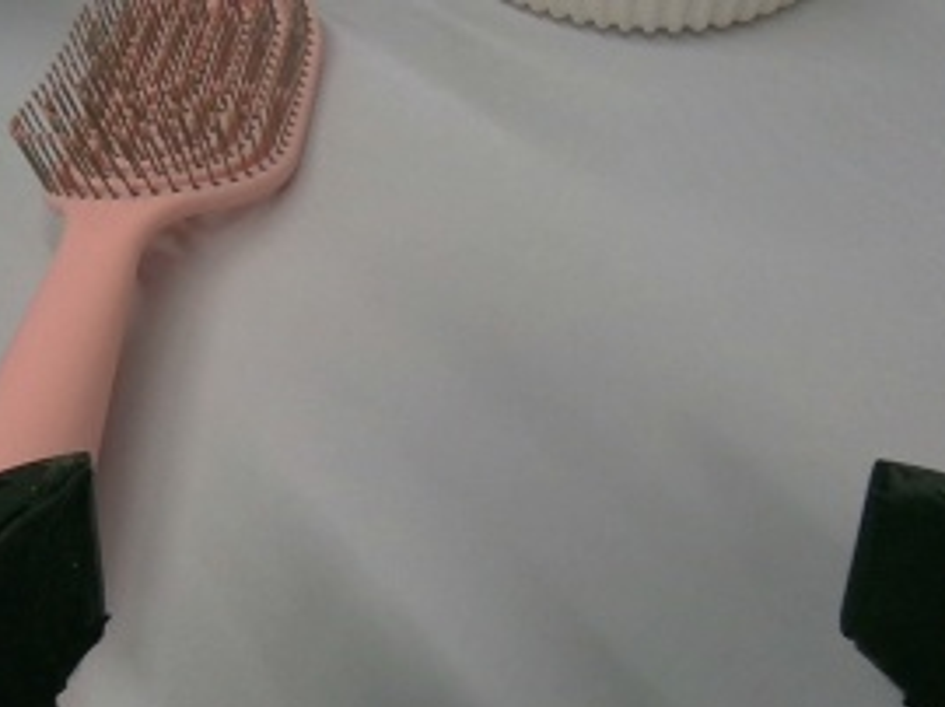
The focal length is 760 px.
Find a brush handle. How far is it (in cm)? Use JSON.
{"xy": [43, 411], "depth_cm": 14.9}
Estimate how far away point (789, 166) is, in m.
0.195
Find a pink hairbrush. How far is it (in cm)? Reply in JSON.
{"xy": [162, 120], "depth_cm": 21.5}
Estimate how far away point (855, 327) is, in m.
0.166
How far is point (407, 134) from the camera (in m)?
0.220
